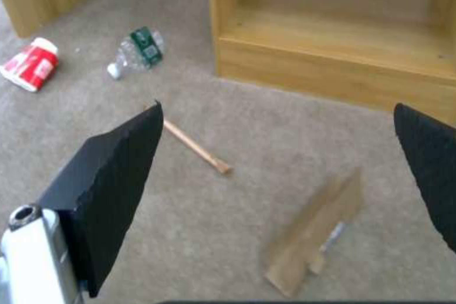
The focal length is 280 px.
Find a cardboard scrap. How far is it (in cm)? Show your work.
Pixel: (314, 236)
Opposite edges: (268, 281), (363, 185)
Apparent span = sqrt((363 - 268)**2 + (281 - 185)**2) = 135 px
Actual span ~ 21.3 cm
Depth = focal length * actual span / apparent span = 280 * 21.3 / 135 = 44.2 cm
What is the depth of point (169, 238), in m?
0.48
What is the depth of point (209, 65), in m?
0.79
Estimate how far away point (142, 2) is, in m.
1.05
